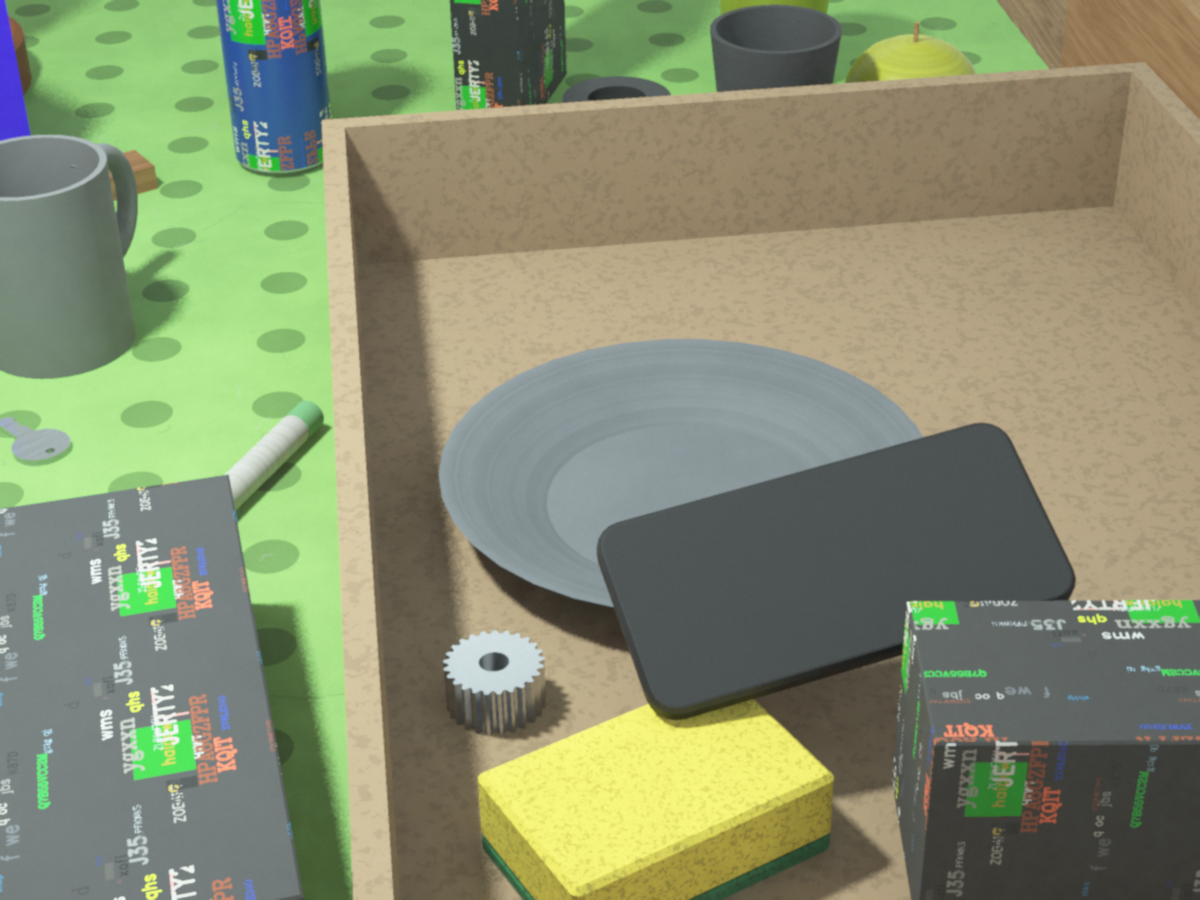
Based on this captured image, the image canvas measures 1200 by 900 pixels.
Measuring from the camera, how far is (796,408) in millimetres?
827

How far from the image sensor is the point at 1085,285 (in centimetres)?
93.5

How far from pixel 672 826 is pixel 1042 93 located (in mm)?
505

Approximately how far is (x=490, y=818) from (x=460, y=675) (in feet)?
0.236

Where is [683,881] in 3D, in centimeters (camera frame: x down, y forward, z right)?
(12.9, 59.6, 2.5)

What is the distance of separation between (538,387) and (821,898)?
29.0cm

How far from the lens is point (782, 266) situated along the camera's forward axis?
3.138 ft

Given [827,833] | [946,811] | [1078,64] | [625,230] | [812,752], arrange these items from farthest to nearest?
[1078,64], [625,230], [812,752], [827,833], [946,811]

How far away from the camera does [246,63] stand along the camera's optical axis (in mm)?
1021

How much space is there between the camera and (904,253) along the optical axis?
3.167ft

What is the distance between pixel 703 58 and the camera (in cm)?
118.4

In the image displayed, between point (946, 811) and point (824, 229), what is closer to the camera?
point (946, 811)

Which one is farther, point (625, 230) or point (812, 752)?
point (625, 230)

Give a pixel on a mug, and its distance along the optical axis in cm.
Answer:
(64, 255), 85.8 cm

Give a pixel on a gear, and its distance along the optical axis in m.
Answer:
(495,682), 0.672 m

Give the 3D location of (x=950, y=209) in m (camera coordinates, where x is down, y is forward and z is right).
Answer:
(-0.120, 0.992, 0.174)

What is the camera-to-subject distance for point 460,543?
77.1 centimetres

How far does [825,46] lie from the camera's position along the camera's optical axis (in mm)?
972

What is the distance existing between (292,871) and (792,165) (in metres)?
0.522
